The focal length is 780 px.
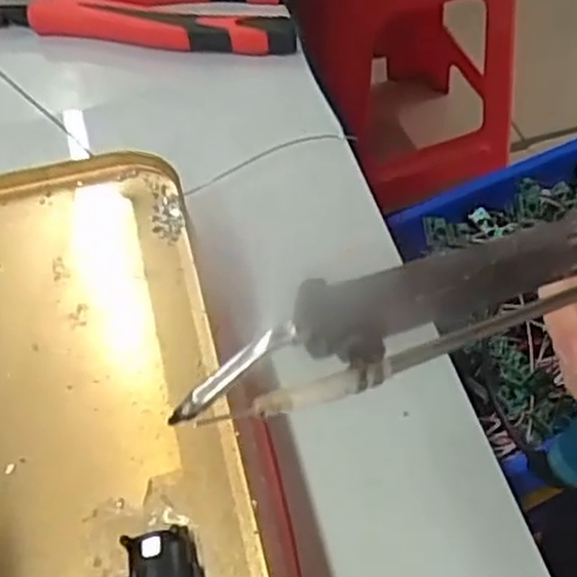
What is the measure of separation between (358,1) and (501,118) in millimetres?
472

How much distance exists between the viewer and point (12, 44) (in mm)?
464

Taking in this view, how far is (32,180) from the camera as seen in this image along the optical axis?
0.294 meters

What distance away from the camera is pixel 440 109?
5.251 ft

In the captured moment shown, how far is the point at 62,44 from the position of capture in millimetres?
458

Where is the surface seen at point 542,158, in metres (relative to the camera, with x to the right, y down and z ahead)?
(0.228, -0.115, 0.667)

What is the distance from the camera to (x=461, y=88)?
1555 mm

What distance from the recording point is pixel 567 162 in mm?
666

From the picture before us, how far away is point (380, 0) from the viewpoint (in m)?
1.115

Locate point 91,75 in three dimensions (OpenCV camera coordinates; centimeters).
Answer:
(-10.6, -11.9, 46.5)

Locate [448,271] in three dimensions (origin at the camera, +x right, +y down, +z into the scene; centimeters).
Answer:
(3.3, -0.3, 15.3)

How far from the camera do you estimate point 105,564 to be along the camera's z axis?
0.680 ft

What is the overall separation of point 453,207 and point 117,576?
1.671 ft

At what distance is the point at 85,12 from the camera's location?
0.443m
